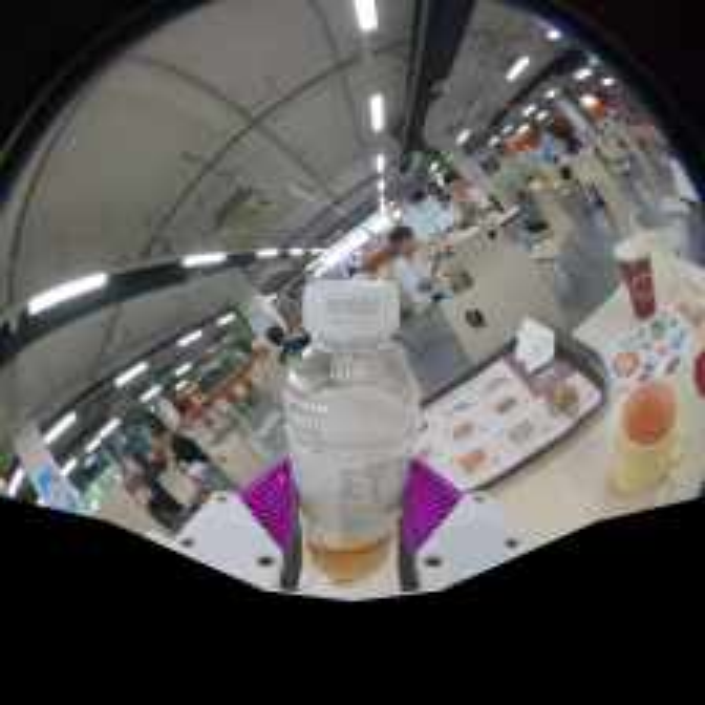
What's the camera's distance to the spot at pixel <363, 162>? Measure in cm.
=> 595 centimeters
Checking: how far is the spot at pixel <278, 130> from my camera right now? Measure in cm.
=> 315 centimeters
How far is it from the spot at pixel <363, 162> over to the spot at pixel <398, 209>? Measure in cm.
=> 166 centimeters
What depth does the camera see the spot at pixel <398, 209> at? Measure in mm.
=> 6819 millimeters
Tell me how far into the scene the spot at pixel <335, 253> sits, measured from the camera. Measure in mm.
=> 7347 millimeters
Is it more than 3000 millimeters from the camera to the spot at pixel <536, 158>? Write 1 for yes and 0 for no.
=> 1
